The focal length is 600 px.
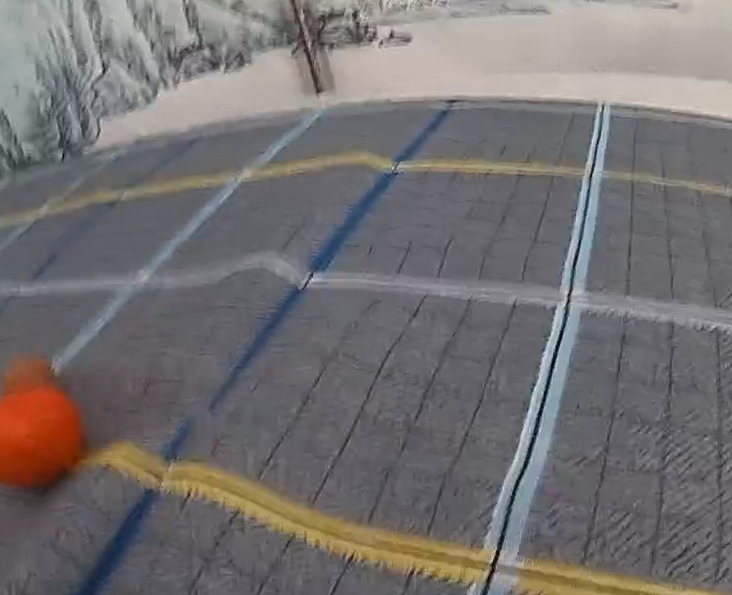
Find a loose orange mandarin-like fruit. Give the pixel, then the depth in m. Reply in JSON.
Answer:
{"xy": [27, 434], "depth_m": 0.164}

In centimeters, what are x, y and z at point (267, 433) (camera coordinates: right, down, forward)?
(-3.0, 4.0, 17.6)

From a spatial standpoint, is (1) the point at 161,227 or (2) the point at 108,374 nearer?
(2) the point at 108,374

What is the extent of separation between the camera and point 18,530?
16.5 cm

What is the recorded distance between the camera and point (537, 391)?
0.557ft

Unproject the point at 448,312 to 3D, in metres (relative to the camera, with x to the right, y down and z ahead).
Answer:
(0.029, 0.005, 0.208)

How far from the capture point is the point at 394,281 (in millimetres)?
231

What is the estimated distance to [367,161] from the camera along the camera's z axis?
33.8 cm

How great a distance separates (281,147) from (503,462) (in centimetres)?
29.9

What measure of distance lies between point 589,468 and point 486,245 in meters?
0.116

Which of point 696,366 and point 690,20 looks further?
point 690,20

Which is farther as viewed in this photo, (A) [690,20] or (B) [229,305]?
(A) [690,20]

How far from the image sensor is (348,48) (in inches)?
23.57

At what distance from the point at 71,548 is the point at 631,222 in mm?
243

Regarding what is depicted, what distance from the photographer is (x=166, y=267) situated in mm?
287

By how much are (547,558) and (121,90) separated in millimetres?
693

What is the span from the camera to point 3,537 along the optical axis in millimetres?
164

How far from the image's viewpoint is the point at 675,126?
32.4cm
